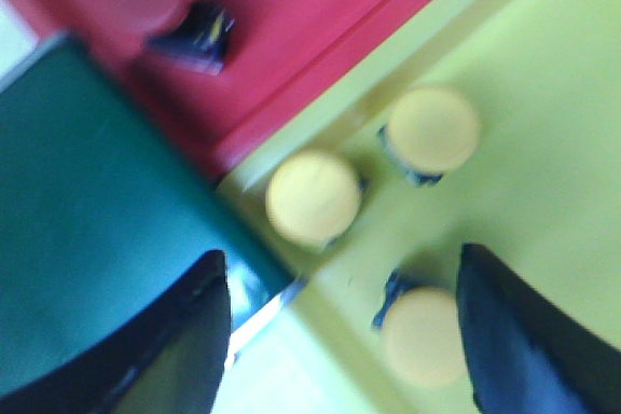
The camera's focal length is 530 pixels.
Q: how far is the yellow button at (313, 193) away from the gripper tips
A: 10.1 cm from the fingertips.
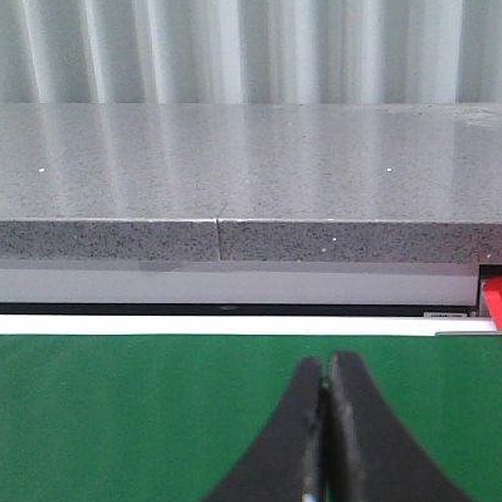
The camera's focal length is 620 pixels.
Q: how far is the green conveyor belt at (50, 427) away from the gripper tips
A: 25.3 cm from the fingertips.
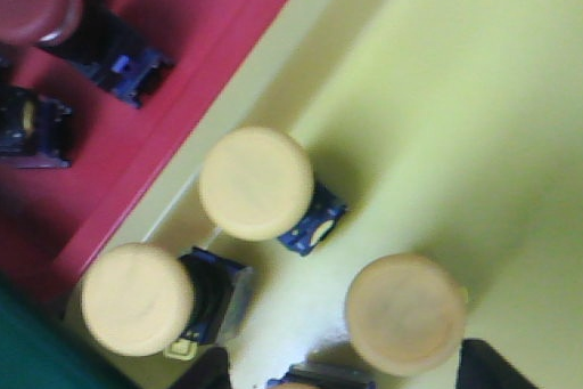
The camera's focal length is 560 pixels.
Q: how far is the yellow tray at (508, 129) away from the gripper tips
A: 16.3 cm from the fingertips.
